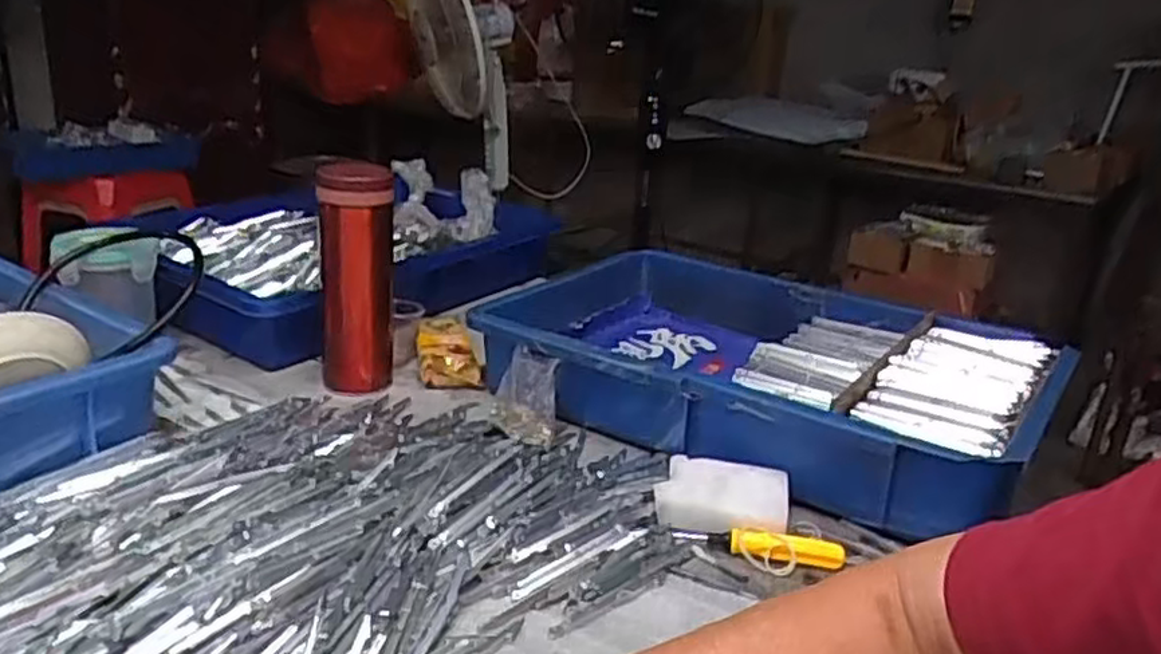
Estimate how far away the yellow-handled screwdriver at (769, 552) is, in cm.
54.2
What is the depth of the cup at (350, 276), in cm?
72.7
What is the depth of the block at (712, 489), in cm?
57.9
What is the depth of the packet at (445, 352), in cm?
79.5
